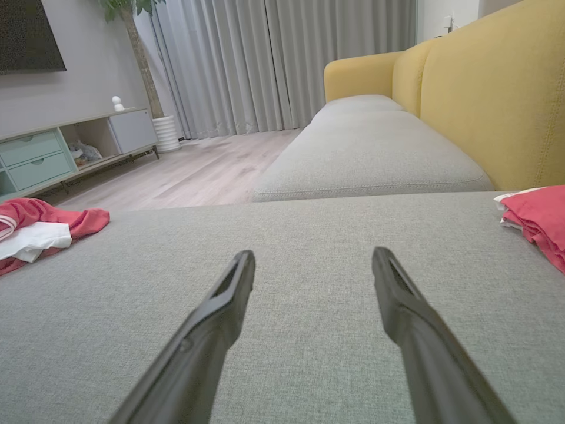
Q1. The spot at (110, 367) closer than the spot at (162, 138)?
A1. Yes

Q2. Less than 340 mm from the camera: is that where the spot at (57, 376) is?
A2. Yes

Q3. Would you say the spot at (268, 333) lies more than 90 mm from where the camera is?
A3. Yes

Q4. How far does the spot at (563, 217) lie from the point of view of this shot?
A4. The spot at (563, 217) has a depth from the camera of 241 mm.

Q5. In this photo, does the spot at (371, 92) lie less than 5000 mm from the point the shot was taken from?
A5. Yes

